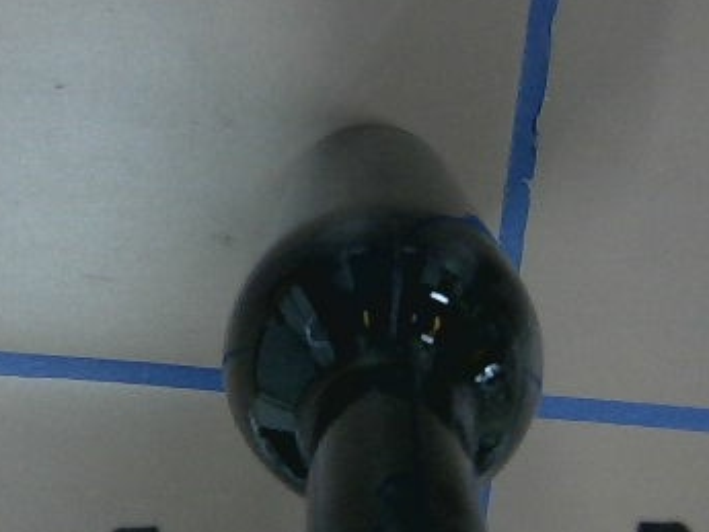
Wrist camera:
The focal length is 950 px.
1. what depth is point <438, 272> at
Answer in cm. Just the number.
20.2
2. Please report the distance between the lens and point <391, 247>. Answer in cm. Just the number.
20.5
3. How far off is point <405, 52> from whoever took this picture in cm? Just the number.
34.4
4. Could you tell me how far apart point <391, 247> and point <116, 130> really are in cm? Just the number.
18.5
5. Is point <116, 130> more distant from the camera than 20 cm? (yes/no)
yes
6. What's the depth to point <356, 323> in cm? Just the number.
19.4
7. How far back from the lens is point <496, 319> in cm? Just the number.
20.1
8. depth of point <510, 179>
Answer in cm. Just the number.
35.8
